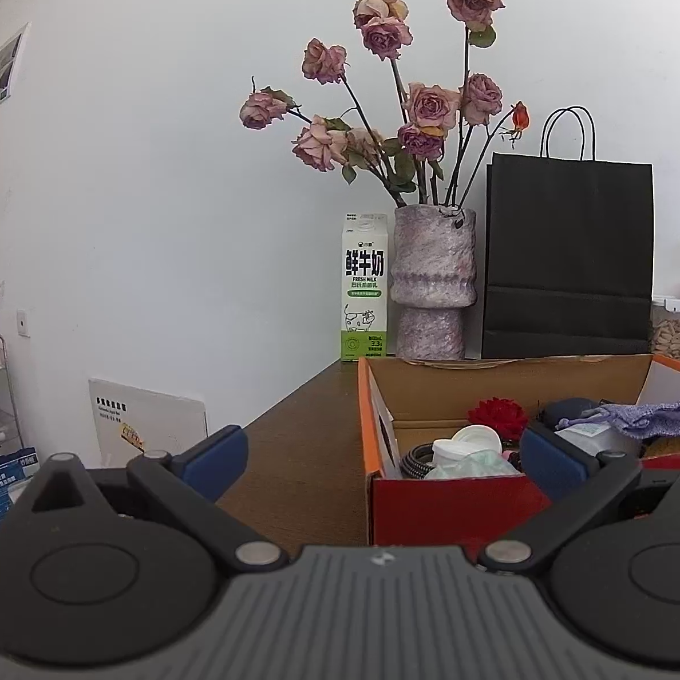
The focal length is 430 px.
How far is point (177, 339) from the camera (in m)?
0.870
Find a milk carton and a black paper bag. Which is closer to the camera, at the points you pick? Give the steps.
Milk carton: at (364, 289), depth ≈ 65.8 cm
Black paper bag: at (568, 260), depth ≈ 57.4 cm
Depths: 57.4 < 65.8
Answer: black paper bag
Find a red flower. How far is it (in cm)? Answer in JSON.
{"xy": [495, 415], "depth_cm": 36.1}
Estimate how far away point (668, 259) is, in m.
0.625
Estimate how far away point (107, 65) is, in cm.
82.7
